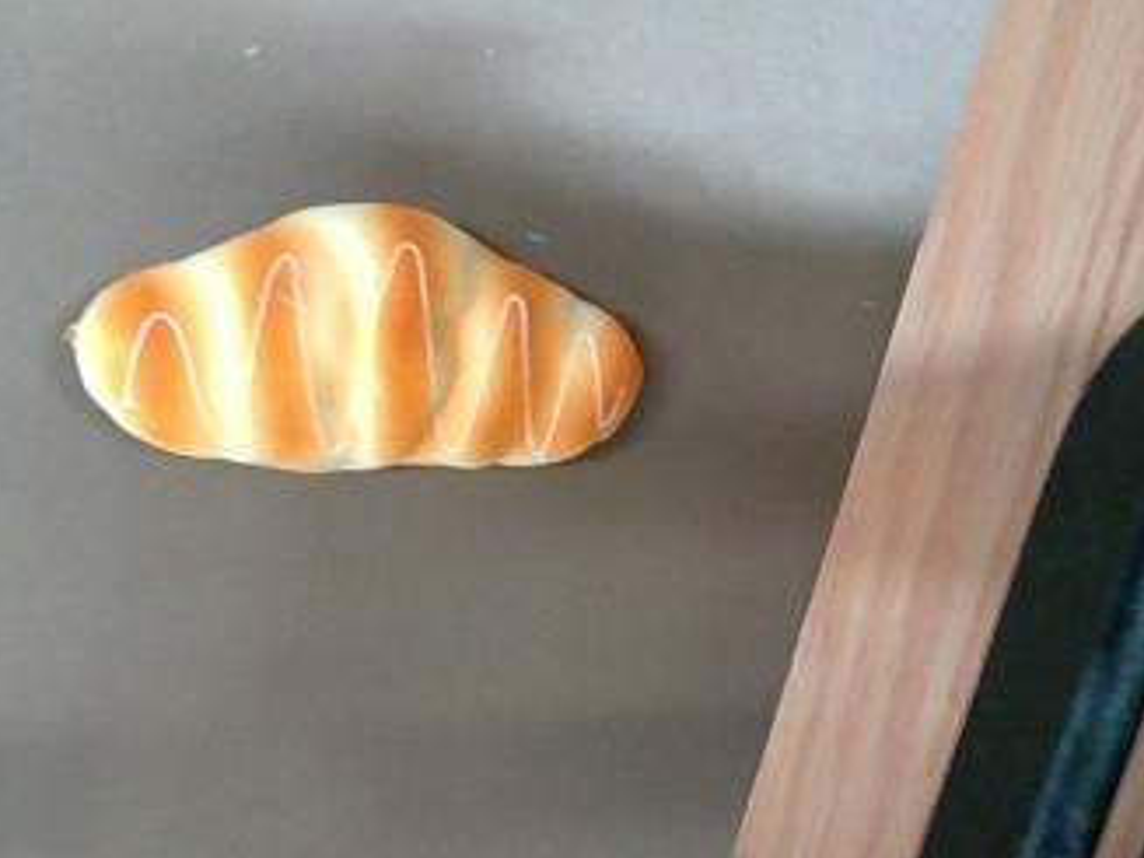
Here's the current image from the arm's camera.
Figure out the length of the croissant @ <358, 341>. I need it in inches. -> 5.2 inches
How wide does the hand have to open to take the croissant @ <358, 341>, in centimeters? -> 5.9 centimeters
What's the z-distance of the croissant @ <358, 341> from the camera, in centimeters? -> 29.7 centimeters
